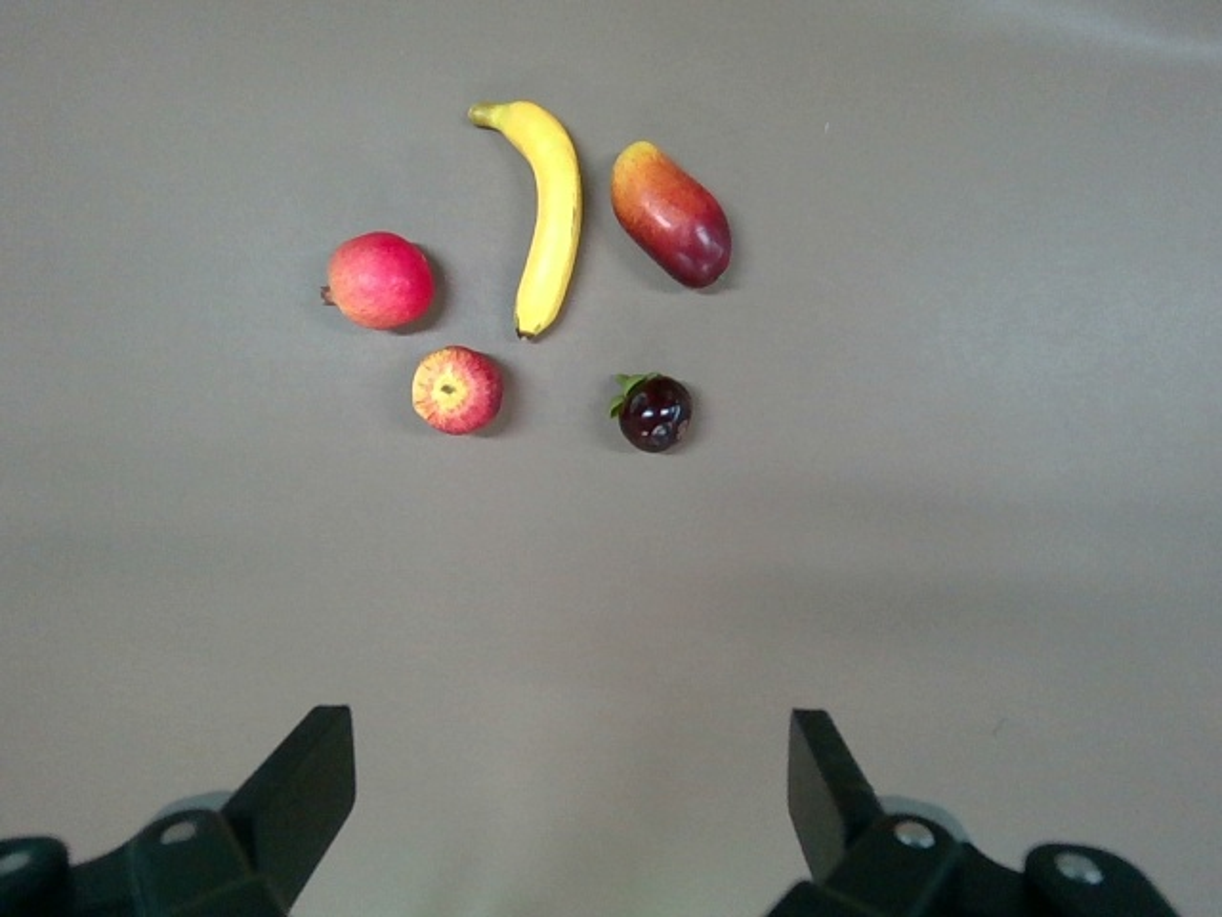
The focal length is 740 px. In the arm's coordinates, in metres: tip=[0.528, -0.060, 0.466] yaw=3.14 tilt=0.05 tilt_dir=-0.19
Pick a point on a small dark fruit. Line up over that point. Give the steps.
Small dark fruit: at (655, 409)
Going straight down, the gripper lands at: (635, 496)
Error right in the image ≈ 0.019 m
Error up in the image ≈ 0.073 m
Image right, in the arm's axes = (cos(yaw), sin(yaw)) = (cos(3.14), sin(3.14)) = (-1.000, 0.002)
Image up, in the arm's axes = (-sin(yaw), cos(yaw)) = (-0.002, -1.000)
Move = error right × image right + error up × image up = 0.019 × (-1.000, 0.002) + 0.073 × (-0.002, -1.000) = (-0.019, -0.073) m
Goal = tip + move = (0.528, -0.060) + (-0.019, -0.073) = (0.509, -0.133) m
Distance to move = √((-0.019)² + (-0.073)²) = 0.075 m
Lined up before moving (within 0.02 m)? 0.075 ≥ 0.02, so no
